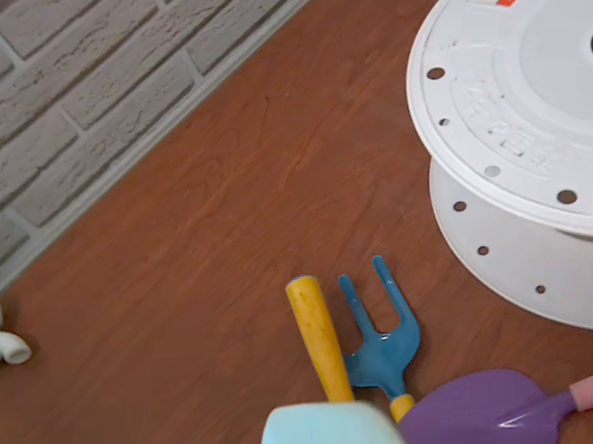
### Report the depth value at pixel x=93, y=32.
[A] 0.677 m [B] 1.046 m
[A]

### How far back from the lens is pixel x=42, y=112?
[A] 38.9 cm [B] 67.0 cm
[B]

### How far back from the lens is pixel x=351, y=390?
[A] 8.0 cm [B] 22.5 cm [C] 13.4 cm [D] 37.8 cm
[D]

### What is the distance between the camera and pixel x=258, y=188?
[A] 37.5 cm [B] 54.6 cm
[B]

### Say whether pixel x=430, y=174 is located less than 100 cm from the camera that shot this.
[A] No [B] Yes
[B]

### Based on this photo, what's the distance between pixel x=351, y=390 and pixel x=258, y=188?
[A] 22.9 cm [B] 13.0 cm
[A]

